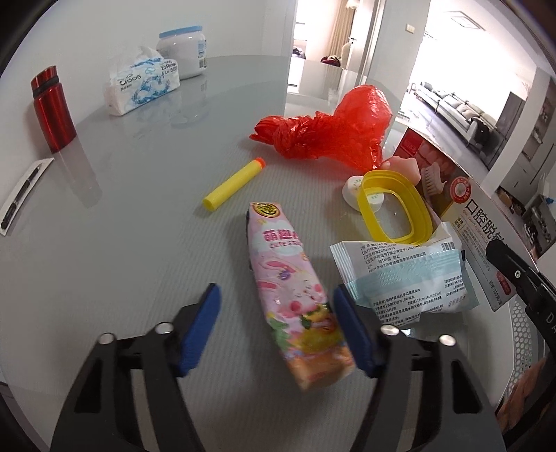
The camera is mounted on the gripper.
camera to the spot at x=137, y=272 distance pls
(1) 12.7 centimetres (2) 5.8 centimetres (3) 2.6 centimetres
1
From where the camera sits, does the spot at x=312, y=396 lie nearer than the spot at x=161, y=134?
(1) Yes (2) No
1
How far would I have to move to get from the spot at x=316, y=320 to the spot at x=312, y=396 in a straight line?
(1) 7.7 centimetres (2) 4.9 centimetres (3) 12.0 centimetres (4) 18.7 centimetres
2
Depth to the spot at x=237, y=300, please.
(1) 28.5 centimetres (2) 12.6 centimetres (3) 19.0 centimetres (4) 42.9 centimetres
2
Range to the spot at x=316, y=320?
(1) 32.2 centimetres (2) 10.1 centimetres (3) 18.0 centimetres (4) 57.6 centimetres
2
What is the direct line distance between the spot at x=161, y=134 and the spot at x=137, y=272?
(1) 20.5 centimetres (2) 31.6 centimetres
1
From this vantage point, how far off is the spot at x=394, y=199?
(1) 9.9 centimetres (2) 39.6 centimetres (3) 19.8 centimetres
3
